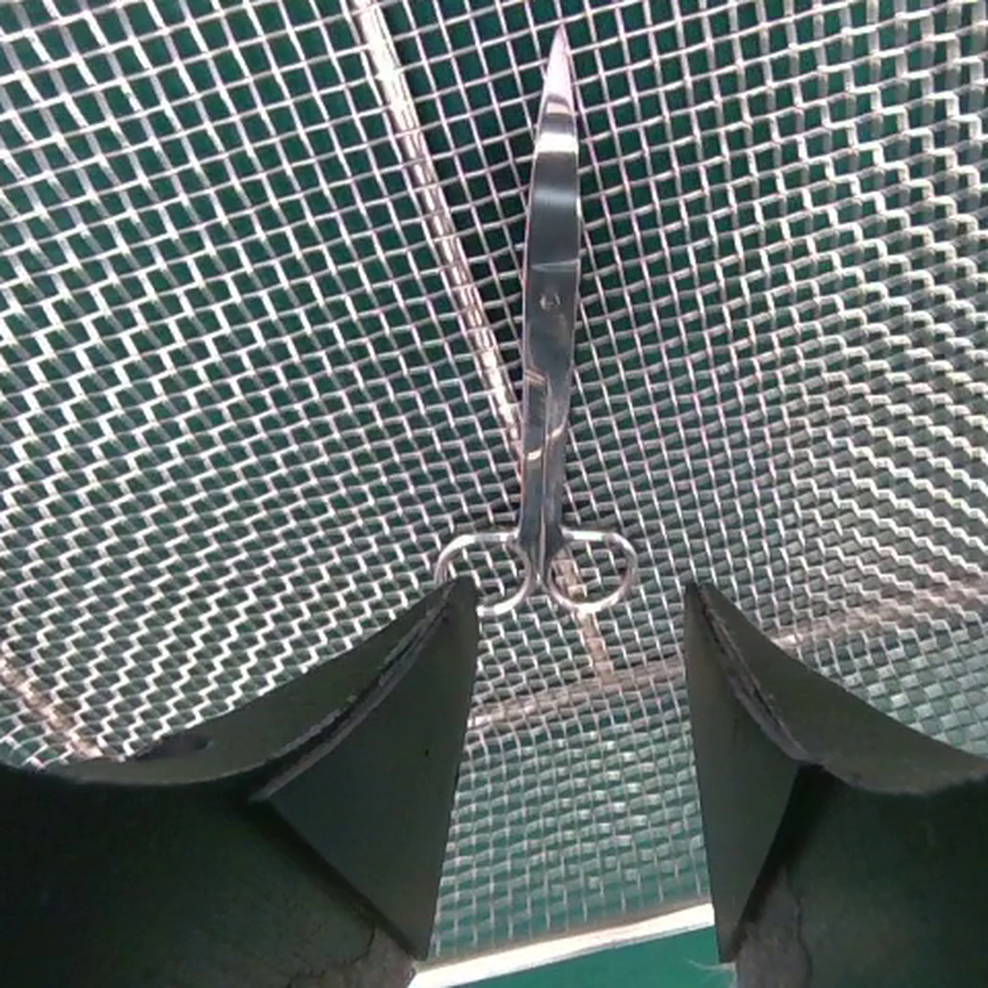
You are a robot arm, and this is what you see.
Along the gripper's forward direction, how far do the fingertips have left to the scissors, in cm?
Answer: 4.6
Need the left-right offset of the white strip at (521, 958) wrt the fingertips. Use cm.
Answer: left 1.7
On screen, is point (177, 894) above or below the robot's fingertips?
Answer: below
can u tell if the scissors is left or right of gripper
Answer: left
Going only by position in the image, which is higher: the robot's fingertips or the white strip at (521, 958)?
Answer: the robot's fingertips
